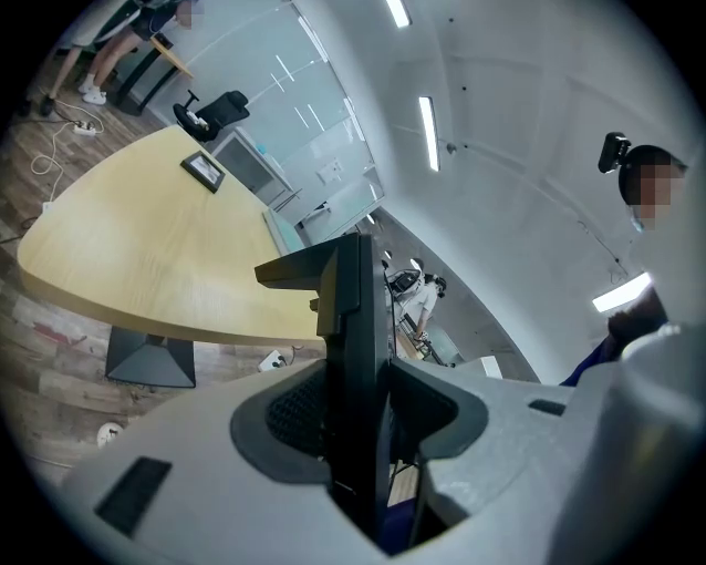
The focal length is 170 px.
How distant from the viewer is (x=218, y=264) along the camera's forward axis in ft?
0.780

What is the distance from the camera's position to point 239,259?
0.299 m

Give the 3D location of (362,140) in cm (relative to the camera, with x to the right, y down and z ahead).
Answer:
(17.1, -272.0, 261.6)

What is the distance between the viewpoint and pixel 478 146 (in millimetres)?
1962

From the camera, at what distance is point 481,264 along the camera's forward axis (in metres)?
2.803

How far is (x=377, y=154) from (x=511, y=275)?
143.84 inches

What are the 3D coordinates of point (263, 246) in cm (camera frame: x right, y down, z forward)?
(-24.7, -9.9, 42.7)

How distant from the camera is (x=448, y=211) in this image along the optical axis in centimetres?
325.6

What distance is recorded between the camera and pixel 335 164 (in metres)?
2.789

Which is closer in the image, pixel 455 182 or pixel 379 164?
pixel 455 182

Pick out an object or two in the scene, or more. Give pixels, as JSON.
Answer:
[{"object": "monitor", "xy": [355, 315]}]

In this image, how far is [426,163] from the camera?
2.929 metres

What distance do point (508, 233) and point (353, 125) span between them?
3.439 metres

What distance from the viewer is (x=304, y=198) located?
301.6cm

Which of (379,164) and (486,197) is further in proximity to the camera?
(379,164)

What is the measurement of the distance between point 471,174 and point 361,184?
227.9cm

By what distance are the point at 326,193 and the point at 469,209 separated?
2.946 m
